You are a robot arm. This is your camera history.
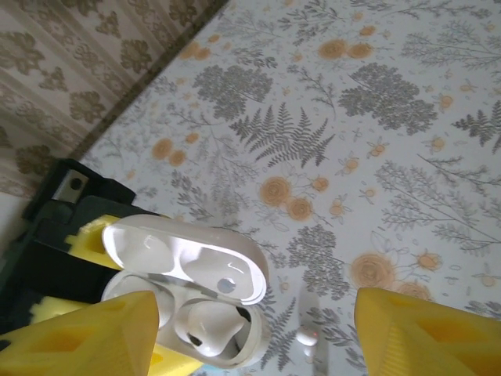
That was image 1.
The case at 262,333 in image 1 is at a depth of 9.7 centimetres.
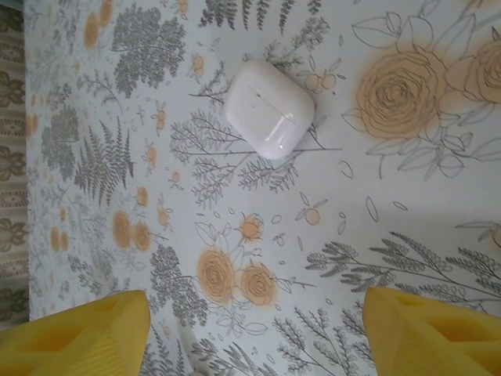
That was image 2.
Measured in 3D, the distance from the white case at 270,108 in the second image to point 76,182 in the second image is 33.7 centimetres.
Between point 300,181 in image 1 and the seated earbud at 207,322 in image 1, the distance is 30.2 centimetres.
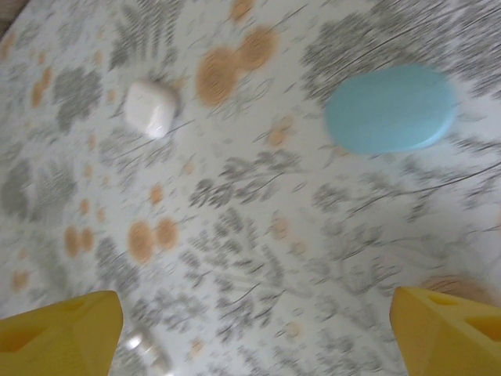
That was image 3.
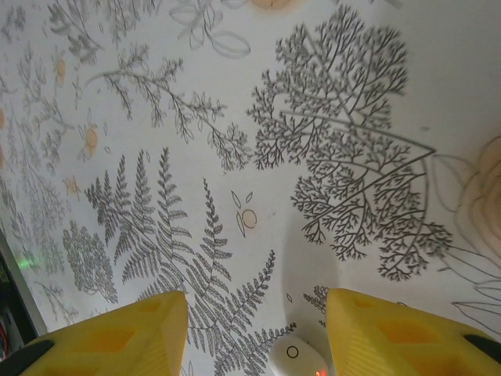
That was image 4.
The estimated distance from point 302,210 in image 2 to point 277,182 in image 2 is 2.4 centimetres.
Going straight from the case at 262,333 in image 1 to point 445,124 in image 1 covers 35.2 centimetres.
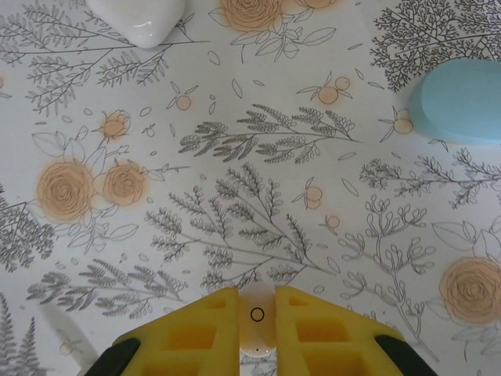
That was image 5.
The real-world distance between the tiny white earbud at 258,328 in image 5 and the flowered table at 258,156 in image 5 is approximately 11.4 centimetres.
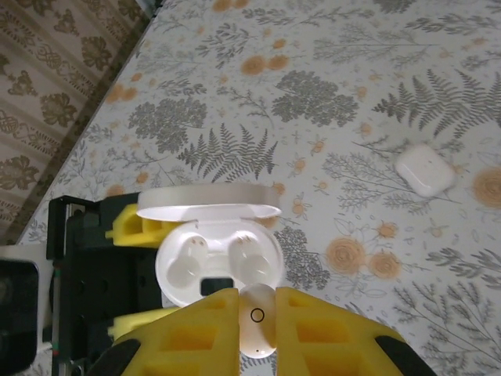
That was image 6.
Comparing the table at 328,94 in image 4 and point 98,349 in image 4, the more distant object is the table at 328,94 in image 4.
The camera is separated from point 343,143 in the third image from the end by 9.7 centimetres.
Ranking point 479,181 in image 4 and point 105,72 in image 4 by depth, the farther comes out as point 105,72 in image 4.
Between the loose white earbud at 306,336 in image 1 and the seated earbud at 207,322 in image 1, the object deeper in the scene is the loose white earbud.
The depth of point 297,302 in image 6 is 8.1 centimetres.
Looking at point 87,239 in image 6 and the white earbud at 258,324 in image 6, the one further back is point 87,239 in image 6.
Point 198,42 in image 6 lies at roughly 55.9 centimetres from the camera.
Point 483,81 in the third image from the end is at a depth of 7.5 centimetres.
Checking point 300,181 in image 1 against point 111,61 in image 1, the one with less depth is point 300,181 in image 1.
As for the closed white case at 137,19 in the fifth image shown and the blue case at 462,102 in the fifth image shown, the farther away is the closed white case.
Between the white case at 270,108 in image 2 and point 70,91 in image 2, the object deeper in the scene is point 70,91 in image 2.
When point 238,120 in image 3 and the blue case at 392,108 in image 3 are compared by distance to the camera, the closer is the blue case at 392,108 in image 3.
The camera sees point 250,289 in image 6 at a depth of 9.5 centimetres.
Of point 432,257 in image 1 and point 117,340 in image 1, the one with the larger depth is point 432,257 in image 1.
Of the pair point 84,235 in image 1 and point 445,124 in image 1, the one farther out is point 445,124 in image 1.
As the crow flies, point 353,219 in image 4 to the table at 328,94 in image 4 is 4.1 centimetres.
